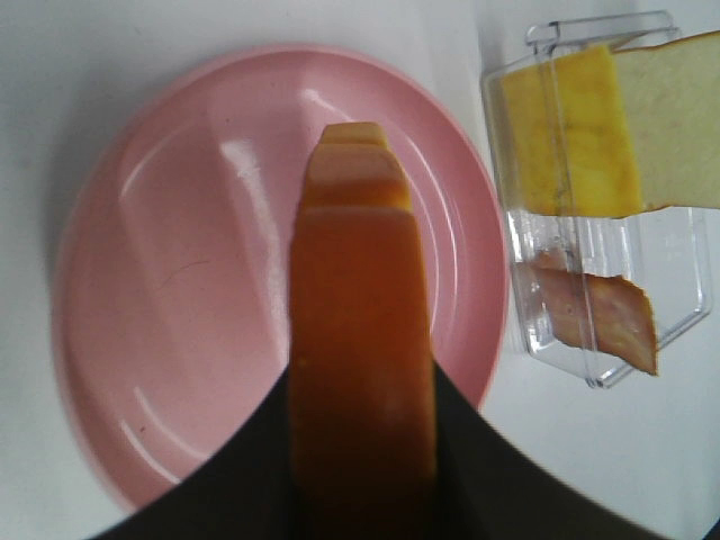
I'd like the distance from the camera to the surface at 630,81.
The surface at 630,81 sits about 14 inches away.
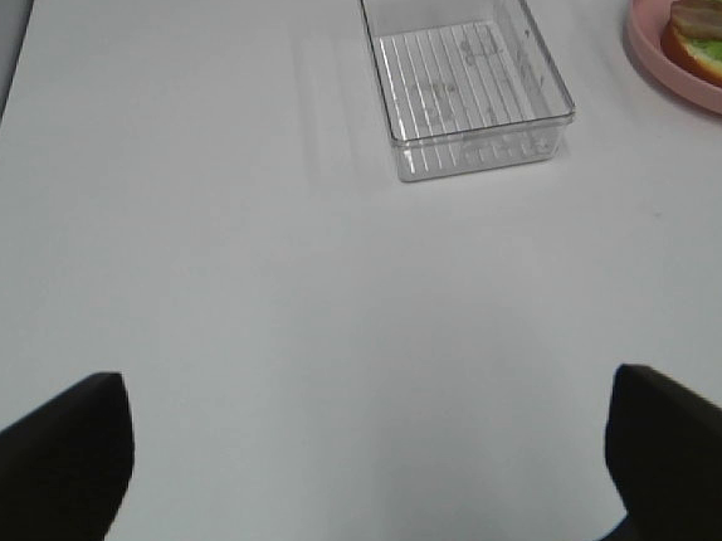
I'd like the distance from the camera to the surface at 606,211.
The surface at 606,211 sits about 18 inches away.
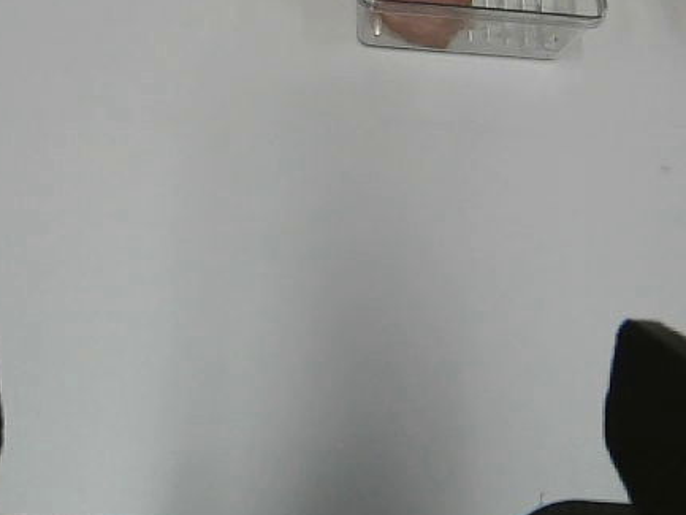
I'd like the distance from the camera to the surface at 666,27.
The surface at 666,27 sits about 19 inches away.
